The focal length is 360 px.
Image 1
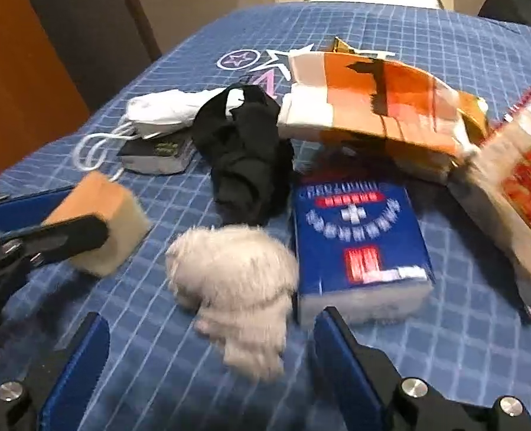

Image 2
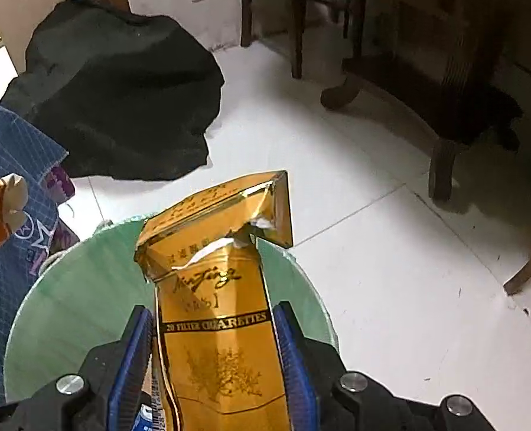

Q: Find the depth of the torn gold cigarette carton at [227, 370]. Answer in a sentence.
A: I'd estimate 0.082 meters.
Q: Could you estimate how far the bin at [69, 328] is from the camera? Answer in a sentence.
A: The camera is 0.270 meters from the bin at [69, 328].
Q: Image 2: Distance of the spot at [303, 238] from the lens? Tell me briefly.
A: Roughly 0.875 meters.
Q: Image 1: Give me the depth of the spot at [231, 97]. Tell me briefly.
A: Somewhere near 0.188 meters.
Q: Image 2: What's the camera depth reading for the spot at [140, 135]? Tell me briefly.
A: 1.035 meters or so.
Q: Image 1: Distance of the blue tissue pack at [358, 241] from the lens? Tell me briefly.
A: 0.133 meters from the camera.
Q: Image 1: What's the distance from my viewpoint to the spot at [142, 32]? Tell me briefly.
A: Approximately 0.753 meters.
